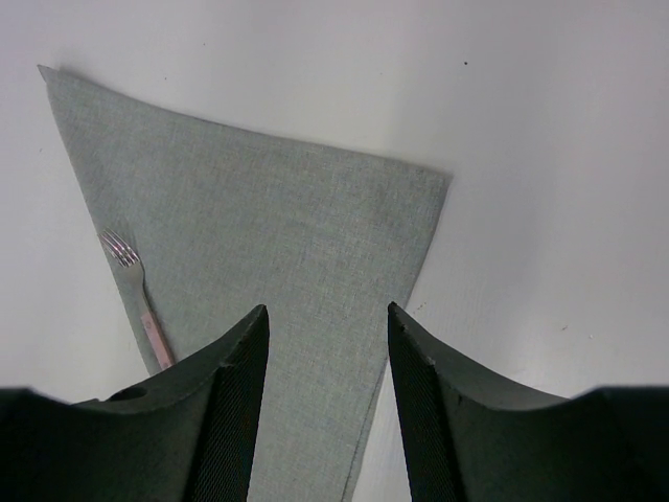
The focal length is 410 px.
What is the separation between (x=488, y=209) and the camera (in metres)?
0.317

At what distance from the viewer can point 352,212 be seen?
13.93 inches

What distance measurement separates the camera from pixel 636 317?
282 millimetres

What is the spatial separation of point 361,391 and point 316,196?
0.174 metres

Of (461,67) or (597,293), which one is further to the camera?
(461,67)

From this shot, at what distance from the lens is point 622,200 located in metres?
0.286

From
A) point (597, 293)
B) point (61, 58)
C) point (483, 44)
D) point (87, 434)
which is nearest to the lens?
point (87, 434)

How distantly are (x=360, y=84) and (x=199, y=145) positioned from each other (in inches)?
6.82

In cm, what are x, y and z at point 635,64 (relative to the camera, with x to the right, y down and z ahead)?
(21.4, -13.3, 28.7)

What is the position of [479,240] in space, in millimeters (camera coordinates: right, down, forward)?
(114, -9, 318)

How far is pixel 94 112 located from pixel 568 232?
49.7cm

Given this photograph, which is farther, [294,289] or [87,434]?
[294,289]

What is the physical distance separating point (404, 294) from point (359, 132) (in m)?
0.145

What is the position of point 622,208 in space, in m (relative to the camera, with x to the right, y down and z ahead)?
(0.205, -0.031, 0.286)

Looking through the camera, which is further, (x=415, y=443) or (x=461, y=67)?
(x=461, y=67)

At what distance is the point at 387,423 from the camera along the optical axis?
33.8cm

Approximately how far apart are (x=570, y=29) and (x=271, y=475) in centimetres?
44.4

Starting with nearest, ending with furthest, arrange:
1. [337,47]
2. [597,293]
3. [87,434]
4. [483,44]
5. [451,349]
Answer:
[87,434] < [451,349] < [597,293] < [483,44] < [337,47]

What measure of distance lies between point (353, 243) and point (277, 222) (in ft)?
0.251

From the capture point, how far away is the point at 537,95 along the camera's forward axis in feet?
1.008

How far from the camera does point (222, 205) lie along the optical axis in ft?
1.314

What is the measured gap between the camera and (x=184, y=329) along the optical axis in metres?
0.411

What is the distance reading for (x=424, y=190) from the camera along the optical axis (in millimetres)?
333
